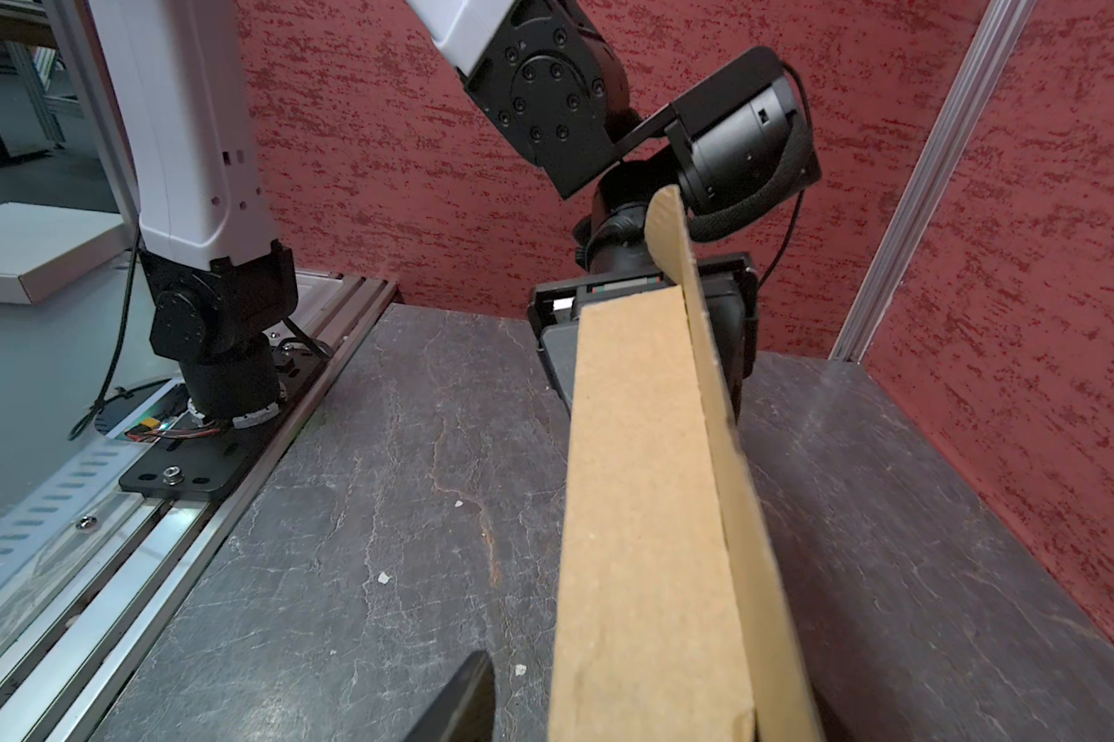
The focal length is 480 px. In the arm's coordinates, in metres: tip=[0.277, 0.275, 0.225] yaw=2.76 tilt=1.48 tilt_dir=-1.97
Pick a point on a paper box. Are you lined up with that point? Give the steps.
Paper box: pixel (646, 545)
Going straight down, the gripper lands at: (612, 679)
Offset right in the image ≈ 0.003 m
Offset up in the image ≈ 0.015 m
Image right, in the arm's axes = (cos(yaw), sin(yaw)) = (cos(2.76), sin(2.76)) = (-0.928, 0.372)
Image up, in the arm's axes = (-sin(yaw), cos(yaw)) = (-0.372, -0.928)
Move = offset right × image right + offset up × image up = 0.003 × (-0.928, 0.372) + 0.015 × (-0.372, -0.928) = (-0.008, -0.013) m
Target = tip + move = (0.277, 0.275) + (-0.008, -0.013) = (0.269, 0.262) m
Distance to move = √((-0.008)² + (-0.013)²) = 0.015 m
Lined up (within 0.02 m)? 0.015 < 0.02, so yes
